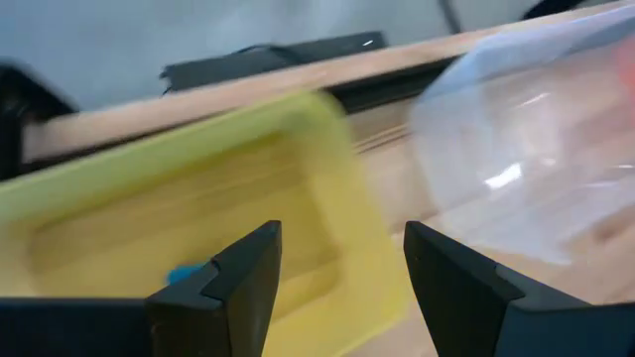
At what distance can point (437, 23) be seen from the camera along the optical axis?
132.1 cm

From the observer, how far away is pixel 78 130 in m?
0.189

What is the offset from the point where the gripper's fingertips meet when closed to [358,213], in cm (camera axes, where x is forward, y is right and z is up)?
(7.3, 1.2, 0.1)

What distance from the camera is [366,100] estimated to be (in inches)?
9.42

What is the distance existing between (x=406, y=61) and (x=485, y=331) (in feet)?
0.759

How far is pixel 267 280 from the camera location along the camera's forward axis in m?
0.082

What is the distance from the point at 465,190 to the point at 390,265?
130 mm

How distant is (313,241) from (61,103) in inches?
7.33

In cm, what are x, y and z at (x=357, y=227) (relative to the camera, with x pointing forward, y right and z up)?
(19.2, 2.3, -2.8)

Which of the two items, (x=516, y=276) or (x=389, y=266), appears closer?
(x=516, y=276)

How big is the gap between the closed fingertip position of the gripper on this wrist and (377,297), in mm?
91

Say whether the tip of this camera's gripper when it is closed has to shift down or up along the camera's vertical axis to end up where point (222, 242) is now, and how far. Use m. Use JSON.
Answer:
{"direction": "down", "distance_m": 0.020}

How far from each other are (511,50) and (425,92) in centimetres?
8.0

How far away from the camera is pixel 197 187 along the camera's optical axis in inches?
8.00

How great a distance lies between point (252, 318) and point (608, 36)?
0.419 m

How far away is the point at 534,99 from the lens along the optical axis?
30.1 cm

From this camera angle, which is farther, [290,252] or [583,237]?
[583,237]

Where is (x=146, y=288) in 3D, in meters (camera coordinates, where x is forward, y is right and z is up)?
(0.188, -0.102, -0.063)

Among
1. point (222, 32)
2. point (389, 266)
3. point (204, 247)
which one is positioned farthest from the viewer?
point (222, 32)

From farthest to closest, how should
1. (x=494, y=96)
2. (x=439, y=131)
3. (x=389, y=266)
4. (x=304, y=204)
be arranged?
1. (x=494, y=96)
2. (x=439, y=131)
3. (x=304, y=204)
4. (x=389, y=266)

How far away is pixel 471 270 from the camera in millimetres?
72

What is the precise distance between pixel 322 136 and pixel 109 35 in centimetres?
111.5

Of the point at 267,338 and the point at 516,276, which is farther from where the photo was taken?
the point at 267,338

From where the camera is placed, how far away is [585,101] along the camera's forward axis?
321mm

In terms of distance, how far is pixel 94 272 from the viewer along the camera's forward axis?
0.182 metres

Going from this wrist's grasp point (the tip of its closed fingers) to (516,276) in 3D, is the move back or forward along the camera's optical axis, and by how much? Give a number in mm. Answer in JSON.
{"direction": "back", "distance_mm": 40}

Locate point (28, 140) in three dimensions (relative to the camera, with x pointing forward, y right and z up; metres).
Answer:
(0.172, -0.157, 0.022)
